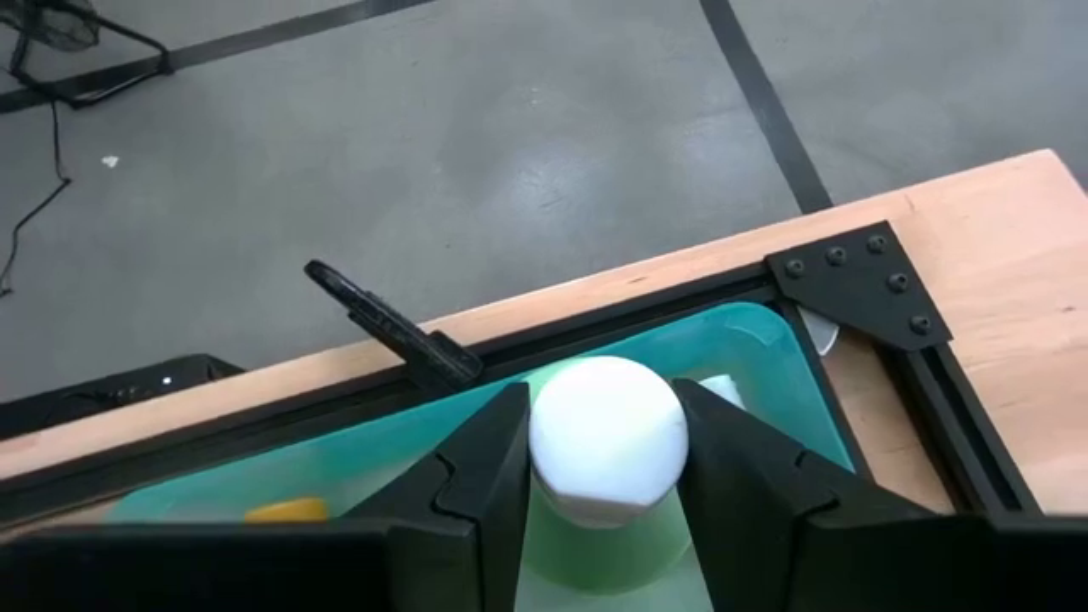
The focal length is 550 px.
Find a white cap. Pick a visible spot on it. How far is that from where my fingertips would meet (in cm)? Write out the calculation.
Where the fingertips would meet: at (608, 400), depth ≈ 10.9 cm
White cap: at (606, 417), depth ≈ 9.5 cm
Ahead = object depth - fingertip depth = 9.5 - 10.9 = -1.4 cm
Right of the fingertips ≈ -0.2 cm
Down from the fingertips ≈ 0.1 cm
Distance = √(ahead² + right² + down²) = √((-1.4)² + (-0.2)² + 0.1²) = 1.4 cm
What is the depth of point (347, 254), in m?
1.196
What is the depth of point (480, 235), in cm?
120.0
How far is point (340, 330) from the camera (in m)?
1.150
